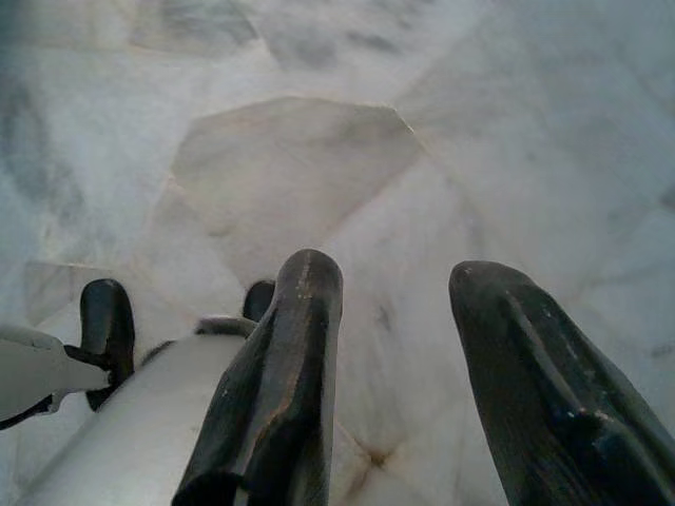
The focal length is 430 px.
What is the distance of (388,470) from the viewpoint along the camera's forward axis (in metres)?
0.641

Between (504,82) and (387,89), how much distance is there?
177mm

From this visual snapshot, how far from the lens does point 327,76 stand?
0.640 metres

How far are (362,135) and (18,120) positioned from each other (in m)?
0.516

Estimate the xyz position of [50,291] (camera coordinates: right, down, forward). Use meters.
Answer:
(-0.432, 0.071, 0.642)

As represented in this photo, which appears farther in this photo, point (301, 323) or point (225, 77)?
point (225, 77)

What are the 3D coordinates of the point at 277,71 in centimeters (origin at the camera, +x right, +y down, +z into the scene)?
(-8.9, -25.9, 64.0)

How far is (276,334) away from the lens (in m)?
0.067

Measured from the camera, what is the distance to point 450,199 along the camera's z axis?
0.644m

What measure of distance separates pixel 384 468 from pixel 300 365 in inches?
26.24

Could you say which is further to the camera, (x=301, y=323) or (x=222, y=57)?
(x=222, y=57)

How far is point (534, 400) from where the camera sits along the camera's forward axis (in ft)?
0.205

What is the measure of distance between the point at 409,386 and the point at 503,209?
11.88 inches

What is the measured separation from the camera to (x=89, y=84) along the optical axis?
64.4cm

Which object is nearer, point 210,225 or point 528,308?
point 528,308

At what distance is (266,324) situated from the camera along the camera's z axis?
0.232ft

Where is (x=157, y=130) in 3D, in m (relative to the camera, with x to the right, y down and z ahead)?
(-0.269, -0.171, 0.641)

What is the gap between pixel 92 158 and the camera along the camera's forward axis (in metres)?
0.642

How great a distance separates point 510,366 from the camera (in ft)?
0.226

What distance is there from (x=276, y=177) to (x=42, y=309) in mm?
405

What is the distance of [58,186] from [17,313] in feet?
0.664
